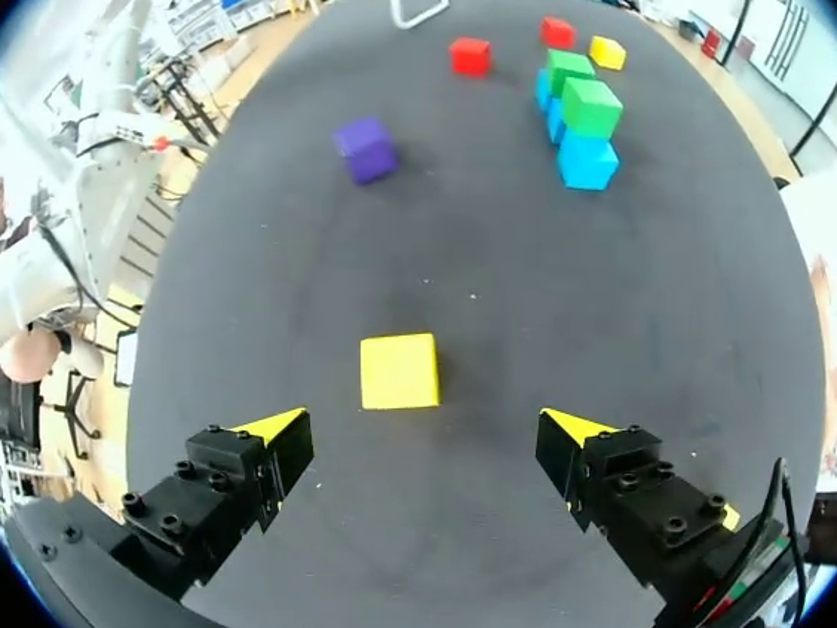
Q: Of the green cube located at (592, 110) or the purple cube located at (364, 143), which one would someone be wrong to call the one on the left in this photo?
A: the green cube
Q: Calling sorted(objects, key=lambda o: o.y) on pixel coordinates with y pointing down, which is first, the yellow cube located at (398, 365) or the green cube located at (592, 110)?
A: the green cube
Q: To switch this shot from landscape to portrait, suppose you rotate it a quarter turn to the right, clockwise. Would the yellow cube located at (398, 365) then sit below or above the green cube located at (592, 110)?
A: above
